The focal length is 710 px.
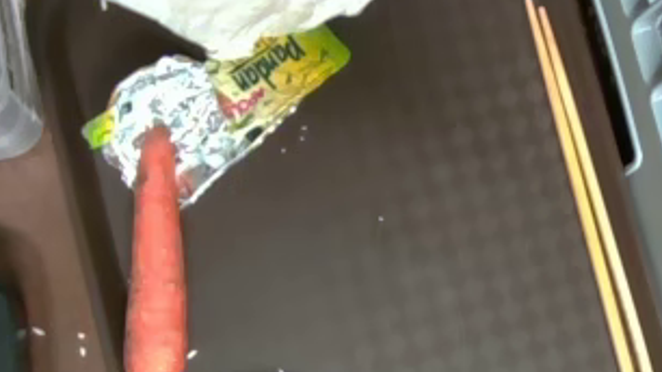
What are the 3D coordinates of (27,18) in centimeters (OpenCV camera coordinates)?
(-15.0, -8.3, 39.5)

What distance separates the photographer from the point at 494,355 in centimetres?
38.6

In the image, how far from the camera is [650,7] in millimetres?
359

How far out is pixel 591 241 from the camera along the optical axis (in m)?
0.401

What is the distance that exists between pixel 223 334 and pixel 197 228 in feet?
0.189

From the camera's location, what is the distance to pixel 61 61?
0.402 metres

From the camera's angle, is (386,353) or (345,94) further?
(345,94)

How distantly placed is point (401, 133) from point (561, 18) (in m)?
0.125

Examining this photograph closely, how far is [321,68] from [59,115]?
0.136 m

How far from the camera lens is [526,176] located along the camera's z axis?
0.408 m

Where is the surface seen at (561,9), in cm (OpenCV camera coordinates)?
(14.2, -10.9, 42.3)

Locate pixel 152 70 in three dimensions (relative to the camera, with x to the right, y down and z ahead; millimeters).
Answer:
(-85, -56, 375)

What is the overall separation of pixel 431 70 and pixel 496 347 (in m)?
0.166

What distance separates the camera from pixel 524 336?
389 millimetres

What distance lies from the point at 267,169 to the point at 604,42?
20.9 centimetres

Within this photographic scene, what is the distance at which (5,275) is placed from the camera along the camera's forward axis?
381mm

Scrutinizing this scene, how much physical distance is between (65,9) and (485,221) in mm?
251

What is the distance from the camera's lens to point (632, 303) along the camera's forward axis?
394 millimetres

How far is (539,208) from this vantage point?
40.4 cm

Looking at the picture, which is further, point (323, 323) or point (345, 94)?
point (345, 94)
